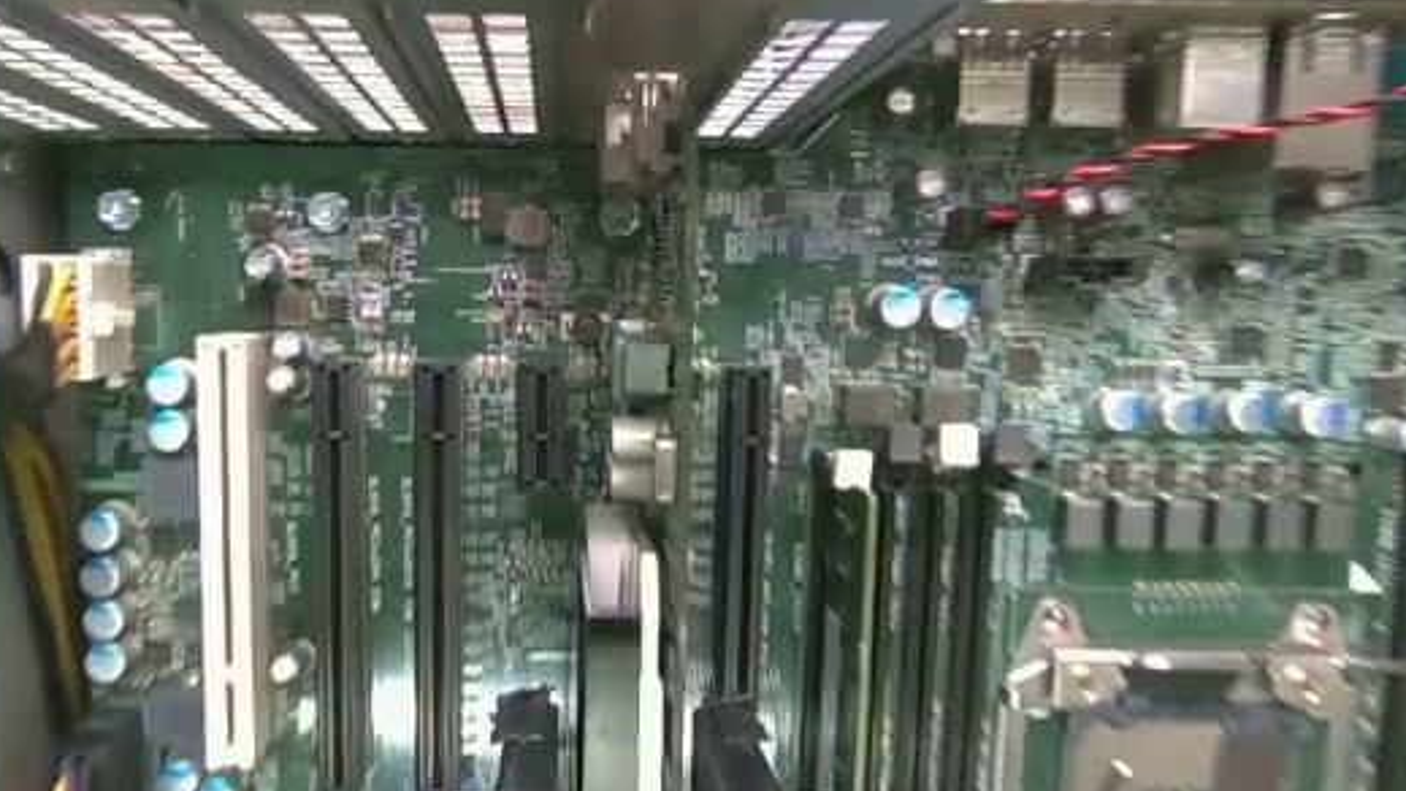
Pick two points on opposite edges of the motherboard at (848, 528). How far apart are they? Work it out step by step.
Real span ~ 27.1 cm
Opposite edges: (90, 603), (1400, 474)
Span in pixels = sqrt((1400 - 90)**2 + (603 - 474)**2) = 1316 px
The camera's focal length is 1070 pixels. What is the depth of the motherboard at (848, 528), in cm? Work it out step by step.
Distance from the camera = focal length * real span / span in pixels = 1070 * 27.1 / 1316 = 22.0 cm
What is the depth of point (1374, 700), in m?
0.224
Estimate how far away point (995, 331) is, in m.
0.216
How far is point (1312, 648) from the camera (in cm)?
22.3
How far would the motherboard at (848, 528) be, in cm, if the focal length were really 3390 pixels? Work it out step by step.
Distance from the camera = focal length * real span / span in pixels = 3390 * 27.1 / 1316 = 69.8 cm
